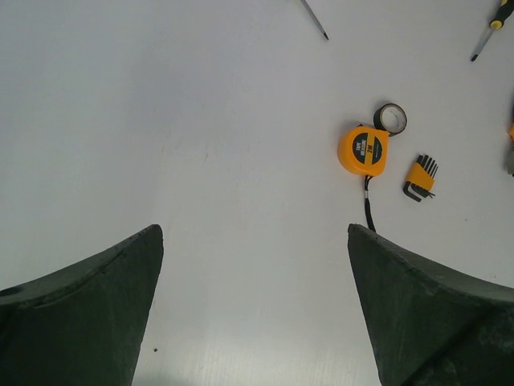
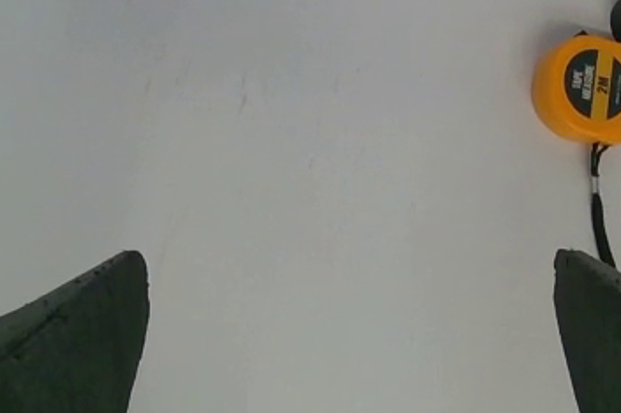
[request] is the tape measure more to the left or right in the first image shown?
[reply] right
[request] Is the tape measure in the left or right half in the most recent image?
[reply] right
